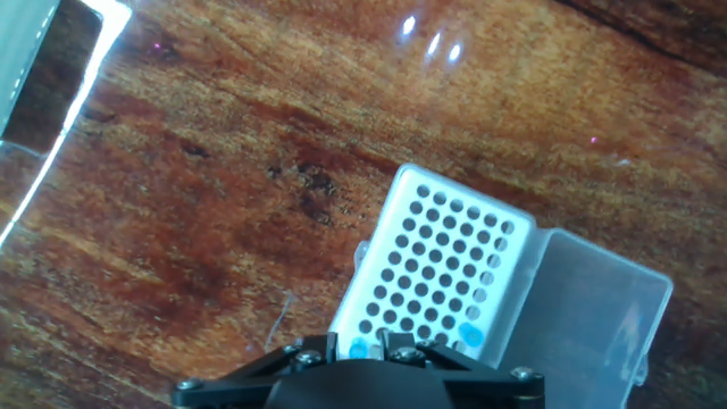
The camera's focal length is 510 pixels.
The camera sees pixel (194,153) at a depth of thirty-five centimetres.
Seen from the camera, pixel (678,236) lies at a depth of thirty-five centimetres.
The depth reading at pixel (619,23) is thirty-six centimetres.
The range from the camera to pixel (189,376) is thirty-four centimetres.
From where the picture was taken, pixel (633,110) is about thirty-six centimetres away.
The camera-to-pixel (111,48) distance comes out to thirty-six centimetres.
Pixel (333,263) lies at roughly thirty-five centimetres from the camera.
